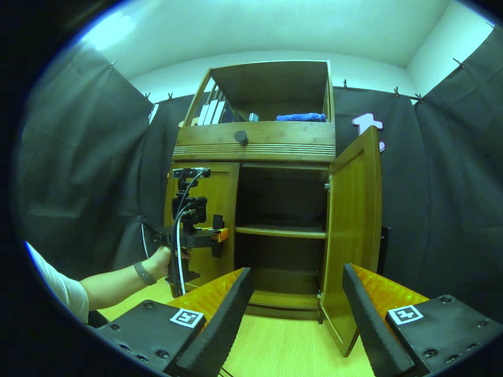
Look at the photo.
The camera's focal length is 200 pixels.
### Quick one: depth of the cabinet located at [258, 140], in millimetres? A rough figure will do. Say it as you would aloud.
six hundred seven millimetres

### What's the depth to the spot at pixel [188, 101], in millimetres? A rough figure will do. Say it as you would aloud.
one thousand two hundred seventy-seven millimetres

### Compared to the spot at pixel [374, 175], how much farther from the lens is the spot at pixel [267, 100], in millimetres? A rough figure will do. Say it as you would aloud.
eight hundred thirty millimetres

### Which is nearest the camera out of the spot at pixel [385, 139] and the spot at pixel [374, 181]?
the spot at pixel [374, 181]

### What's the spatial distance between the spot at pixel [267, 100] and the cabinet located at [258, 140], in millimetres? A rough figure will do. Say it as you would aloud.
six hundred forty-three millimetres

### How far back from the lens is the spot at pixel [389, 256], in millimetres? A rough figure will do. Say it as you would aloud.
eight hundred eight millimetres

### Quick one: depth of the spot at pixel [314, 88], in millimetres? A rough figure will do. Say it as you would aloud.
eight hundred seventy-two millimetres

